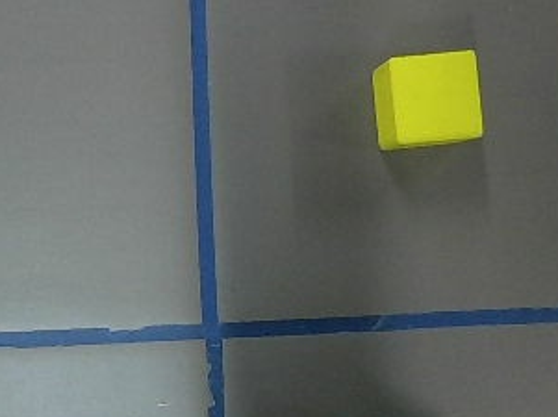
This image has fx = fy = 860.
<question>The yellow cube at pixel 425,93 width?</question>
<answer>approximately 59 mm</answer>
<question>The yellow cube at pixel 425,93 — depth?</question>
<answer>approximately 483 mm</answer>
